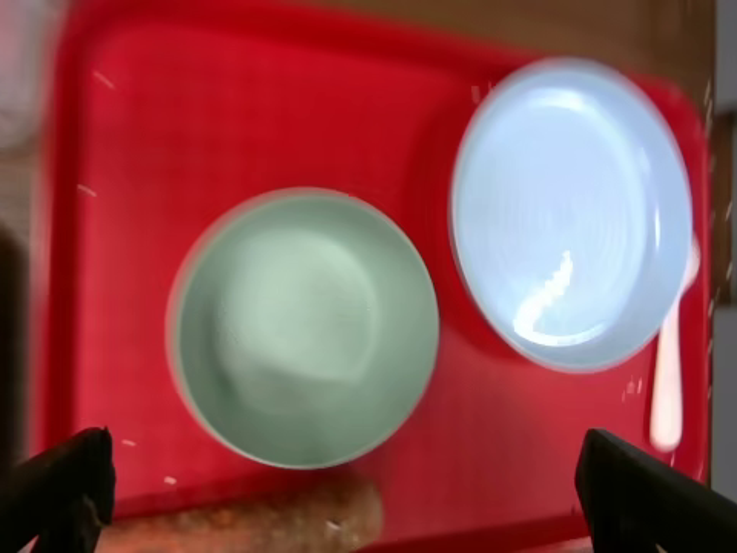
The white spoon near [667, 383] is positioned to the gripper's right.
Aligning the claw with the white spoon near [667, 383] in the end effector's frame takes 22.1 centimeters to the right and 14.4 centimeters down.
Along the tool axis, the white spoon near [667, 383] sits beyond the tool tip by 20.5 centimeters.
